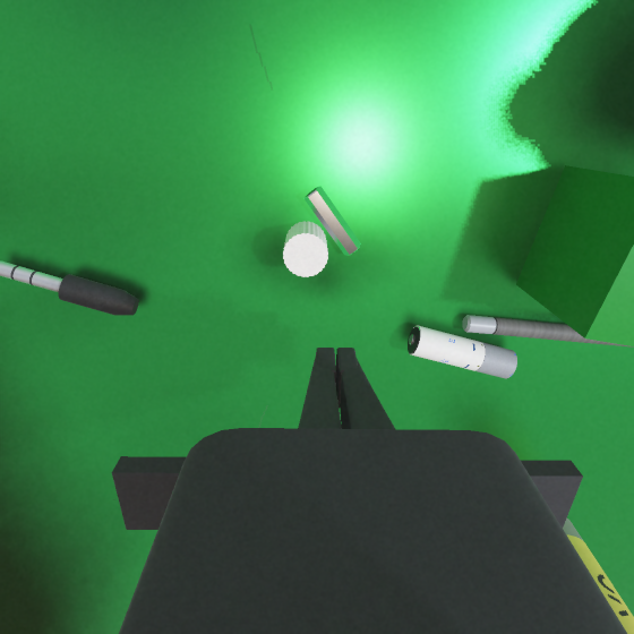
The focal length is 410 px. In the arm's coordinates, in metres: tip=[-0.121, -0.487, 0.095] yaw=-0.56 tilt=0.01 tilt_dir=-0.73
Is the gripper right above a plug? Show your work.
Plug: pixel (76, 290)
Spot straight below the gripper: (329, 314)
Error right in the picture ≈ -0.110 m
Error up in the picture ≈ 0.015 m
Picture right, in the arm's axes = (cos(yaw), sin(yaw)) = (cos(-0.56), sin(-0.56)) = (0.847, -0.531)
Picture up, in the arm's axes = (-sin(yaw), cos(yaw)) = (0.531, 0.847)
Move = error right × picture right + error up × picture up = -0.110 × (0.847, -0.531) + 0.015 × (0.531, 0.847) = (-0.085, 0.071) m
Target = tip + move = (-0.121, -0.487) + (-0.085, 0.071) = (-0.206, -0.416) m
Distance to move = √((-0.085)² + 0.071²) = 0.111 m
Lined up (within 0.02 m)? 0.111 ≥ 0.02, so no
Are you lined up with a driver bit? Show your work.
Driver bit: pixel (332, 221)
Spot straight below the gripper: (329, 314)
Error right in the picture ≈ -0.001 m
Error up in the picture ≈ 0.047 m
Picture right, in the arm's axes = (cos(yaw), sin(yaw)) = (cos(-0.56), sin(-0.56)) = (0.847, -0.531)
Picture up, in the arm's axes = (-sin(yaw), cos(yaw)) = (0.531, 0.847)
Move = error right × picture right + error up × picture up = -0.001 × (0.847, -0.531) + 0.047 × (0.531, 0.847) = (0.024, 0.040) m
Target = tip + move = (-0.121, -0.487) + (0.024, 0.040) = (-0.097, -0.447) m
Distance to move = √(0.024² + 0.040²) = 0.047 m
Lined up (within 0.02 m)? 0.047 ≥ 0.02, so no
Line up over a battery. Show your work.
Battery: pixel (461, 352)
Spot straight below the gripper: (329, 314)
Error right in the picture ≈ 0.060 m
Error up in the picture ≈ -0.012 m
Picture right, in the arm's axes = (cos(yaw), sin(yaw)) = (cos(-0.56), sin(-0.56)) = (0.847, -0.531)
Picture up, in the arm's axes = (-sin(yaw), cos(yaw)) = (0.531, 0.847)
Move = error right × picture right + error up × picture up = 0.060 × (0.847, -0.531) + (-0.012) × (0.531, 0.847) = (0.044, -0.042) m
Target = tip + move = (-0.121, -0.487) + (0.044, -0.042) = (-0.077, -0.529) m
Distance to move = √(0.044² + (-0.042)²) = 0.061 m
Already lined up (within 0.02 m)? 0.061 ≥ 0.02, so no
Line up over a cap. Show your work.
Cap: pixel (306, 249)
Spot straight below the gripper: (329, 314)
Error right in the picture ≈ -0.012 m
Error up in the picture ≈ 0.038 m
Picture right, in the arm's axes = (cos(yaw), sin(yaw)) = (cos(-0.56), sin(-0.56)) = (0.847, -0.531)
Picture up, in the arm's axes = (-sin(yaw), cos(yaw)) = (0.531, 0.847)
Move = error right × picture right + error up × picture up = -0.012 × (0.847, -0.531) + 0.038 × (0.531, 0.847) = (0.010, 0.039) m
Target = tip + move = (-0.121, -0.487) + (0.010, 0.039) = (-0.111, -0.448) m
Distance to move = √(0.010² + 0.039²) = 0.040 m
Already lined up (within 0.02 m)? 0.040 ≥ 0.02, so no
